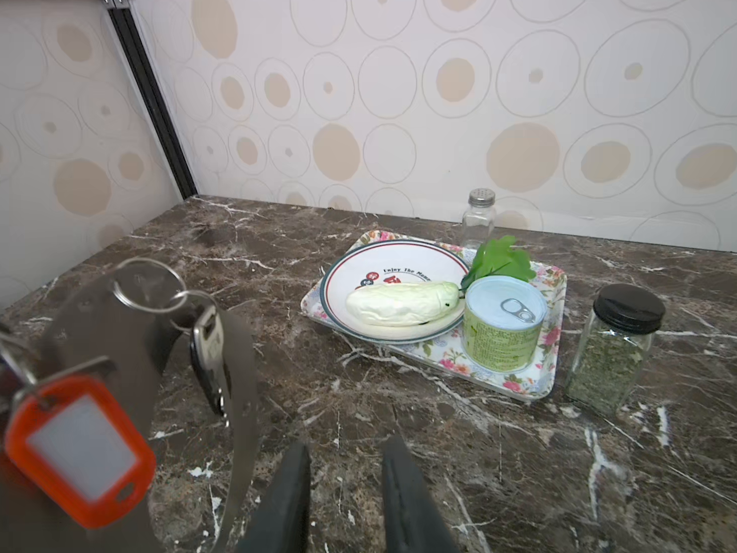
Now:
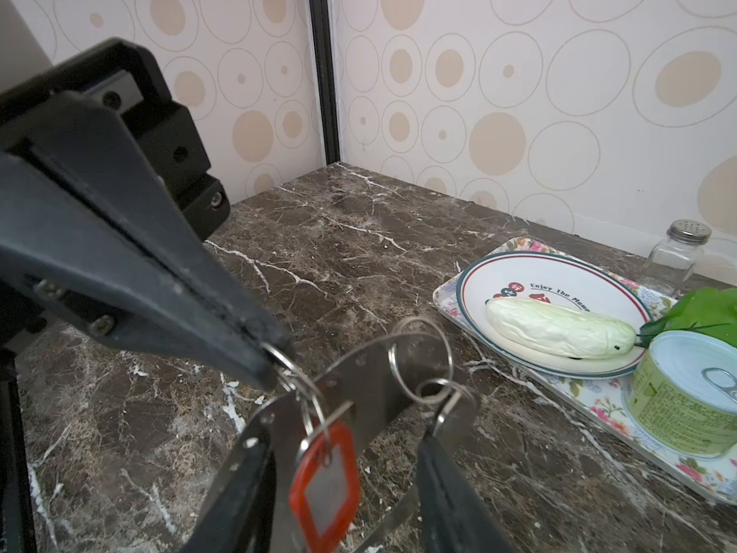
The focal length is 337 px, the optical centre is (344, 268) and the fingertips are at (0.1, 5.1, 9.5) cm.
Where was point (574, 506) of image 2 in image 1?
[438, 450]
